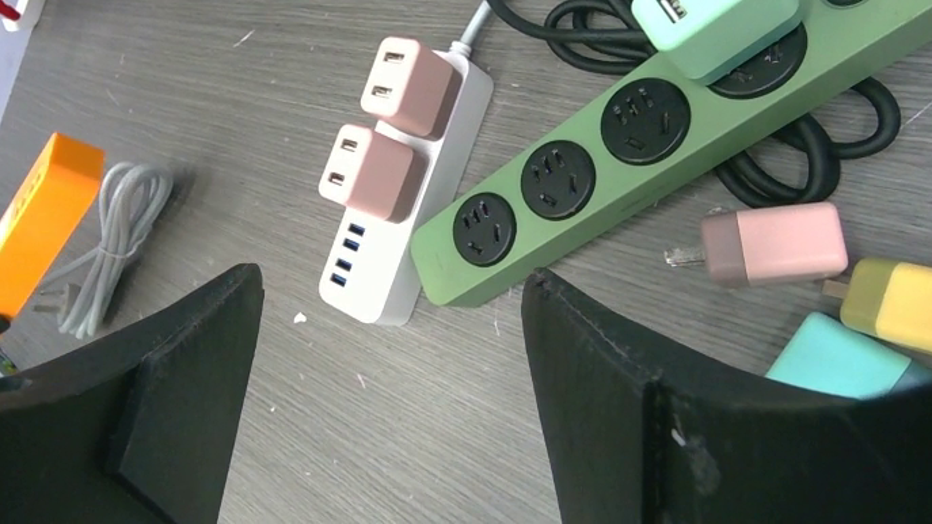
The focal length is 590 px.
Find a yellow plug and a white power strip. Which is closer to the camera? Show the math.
Yellow plug: at (912, 306), depth ≈ 18.8 cm
White power strip: at (369, 283), depth ≈ 32.8 cm
Depths: 18.8 < 32.8
Closer: yellow plug
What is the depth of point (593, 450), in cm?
9.4
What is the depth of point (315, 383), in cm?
37.6
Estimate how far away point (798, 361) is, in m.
0.217
